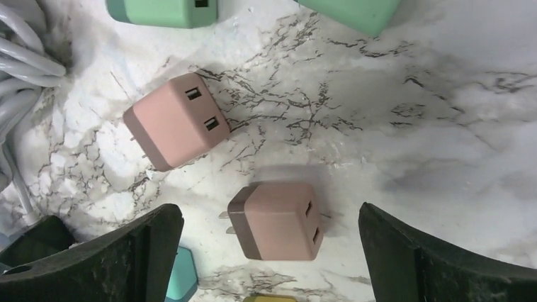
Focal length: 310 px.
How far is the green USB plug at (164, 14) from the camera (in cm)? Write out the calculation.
True size ≈ 5.0 cm
Endpoints: (110, 14), (217, 14)
Size in pixels = 217 − 110 = 107 px
Depth = focal length × true size ÷ size in pixels = 310 × 5.0 ÷ 107 = 14.5 cm
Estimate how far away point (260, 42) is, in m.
0.148
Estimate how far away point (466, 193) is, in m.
0.144
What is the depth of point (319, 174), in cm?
17.0
